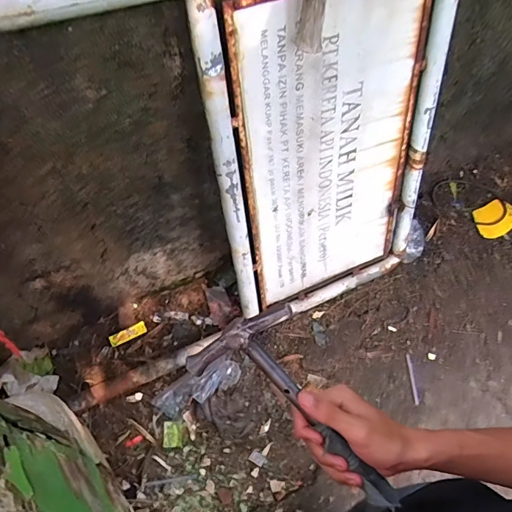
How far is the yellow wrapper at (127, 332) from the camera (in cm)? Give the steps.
Edge pixels: (109, 344), (146, 326)
Real size: about 14.1 cm
Size in the image = sqrt((146 - 109)^2 + (344 - 326)^2) = 41 px
Focal length: about 420 px
Distance = focal length * real size / size in the image = 420 * 14.1 / 41 = 144.4 cm
